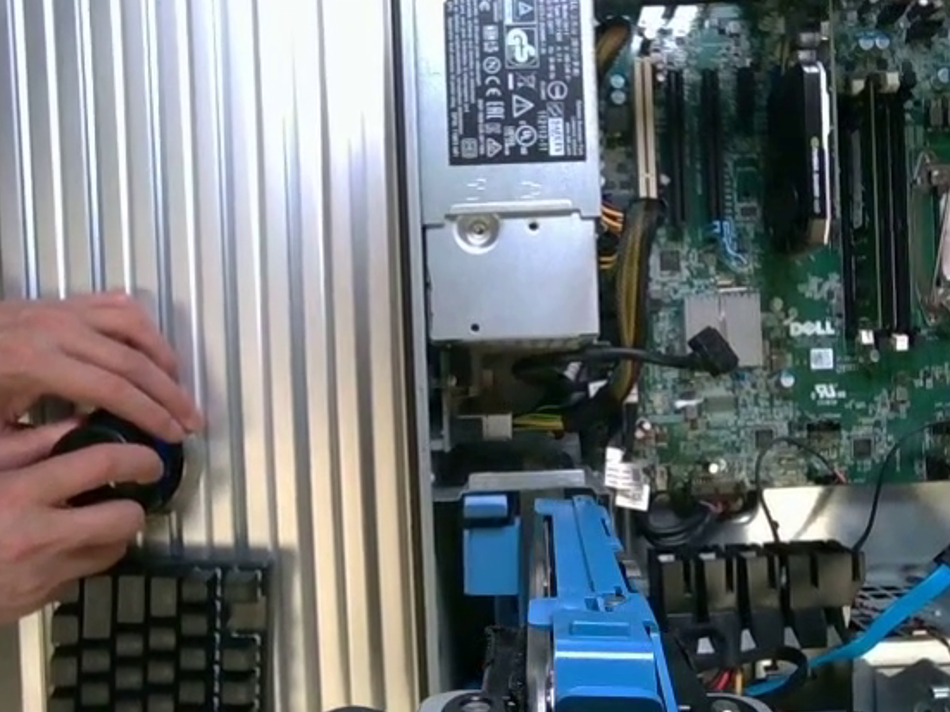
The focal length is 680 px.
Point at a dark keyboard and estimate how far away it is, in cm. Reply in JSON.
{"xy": [156, 709], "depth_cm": 38.2}
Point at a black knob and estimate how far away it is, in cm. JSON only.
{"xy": [102, 428], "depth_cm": 36.8}
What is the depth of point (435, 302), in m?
0.25
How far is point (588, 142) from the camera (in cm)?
24.9
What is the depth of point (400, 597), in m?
0.42
